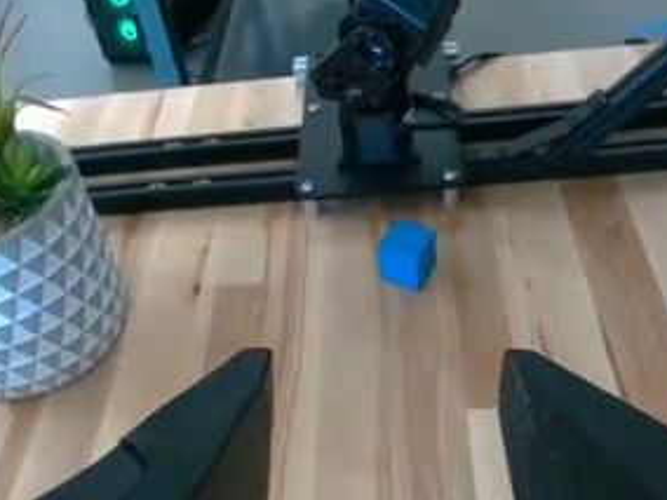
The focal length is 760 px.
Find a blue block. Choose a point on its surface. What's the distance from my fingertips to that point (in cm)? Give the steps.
Where the fingertips would meet: at (399, 388), depth: about 11.0 cm
Blue block: at (405, 252), depth: about 51.0 cm
Forward = object depth - fingertip depth = 51.0 - 11.0 = 40.0 cm
Right of the fingertips: about 4.1 cm
Down from the fingertips: about -2.1 cm
Straight-line distance = sqrt(forward^2 + right^2 + down^2) = sqrt(40.0^2 + 4.1^2 + (-2.1)^2) = 40.3 cm
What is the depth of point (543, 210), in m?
0.564
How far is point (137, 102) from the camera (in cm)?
75.4
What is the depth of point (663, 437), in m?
0.079
